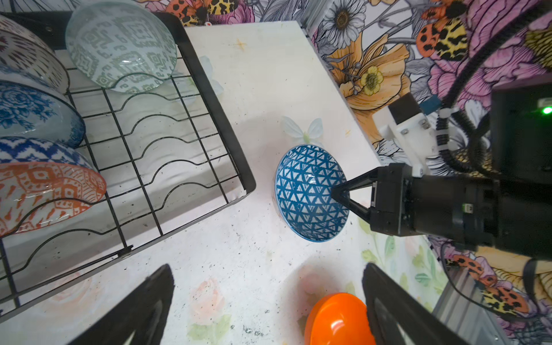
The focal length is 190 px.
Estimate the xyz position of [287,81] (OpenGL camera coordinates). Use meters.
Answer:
(0.043, 0.179, -0.439)

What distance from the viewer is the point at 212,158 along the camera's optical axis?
11.71 inches

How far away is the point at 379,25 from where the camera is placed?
0.442 meters

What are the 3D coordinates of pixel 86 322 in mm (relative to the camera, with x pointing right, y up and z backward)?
(-199, -159, -211)

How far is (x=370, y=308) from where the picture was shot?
9.2cm

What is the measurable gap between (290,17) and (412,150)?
1.646 ft

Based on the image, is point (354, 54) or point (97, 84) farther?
point (354, 54)

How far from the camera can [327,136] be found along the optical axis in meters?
0.434

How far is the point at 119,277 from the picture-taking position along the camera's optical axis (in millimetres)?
233

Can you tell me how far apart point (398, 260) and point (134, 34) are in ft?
1.965

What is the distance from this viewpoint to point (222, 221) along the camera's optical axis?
29.6 centimetres

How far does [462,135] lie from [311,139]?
306mm

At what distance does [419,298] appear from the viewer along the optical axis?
39.4 centimetres

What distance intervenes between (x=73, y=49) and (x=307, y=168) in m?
0.317

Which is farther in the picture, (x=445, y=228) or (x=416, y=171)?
(x=416, y=171)

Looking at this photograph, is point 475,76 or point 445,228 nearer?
point 445,228

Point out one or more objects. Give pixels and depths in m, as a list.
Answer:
- table (269, 75): 0.425 m
- dish rack (228, 128): 0.272 m

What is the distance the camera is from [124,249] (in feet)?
0.624
